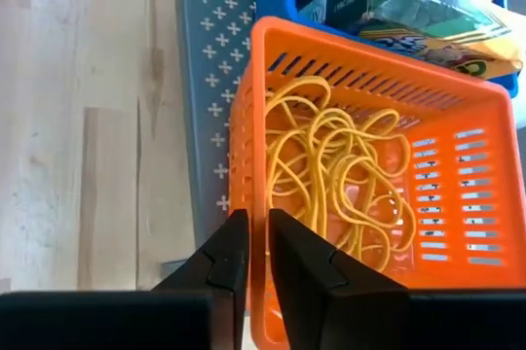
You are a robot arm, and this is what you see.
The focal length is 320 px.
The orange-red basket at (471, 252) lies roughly 13.8 cm from the fingertips.
